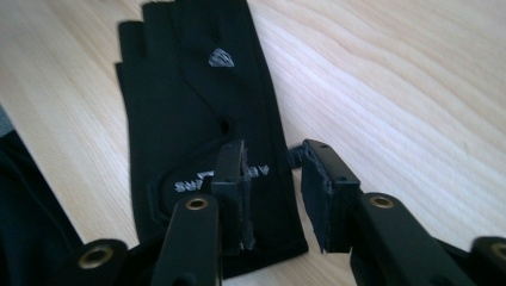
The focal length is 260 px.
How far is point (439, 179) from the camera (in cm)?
15.7
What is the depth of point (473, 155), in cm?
15.9
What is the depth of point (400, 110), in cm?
17.2
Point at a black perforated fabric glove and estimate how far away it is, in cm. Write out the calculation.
Location: (197, 88)
Edges: (130, 152), (280, 120)
Apparent size = √((280 − 130)² + (152 − 120)²) = 153 px
True size ≈ 10.4 cm
Distance = focal length × true size / apparent size = 260 × 10.4 / 153 = 17.7 cm
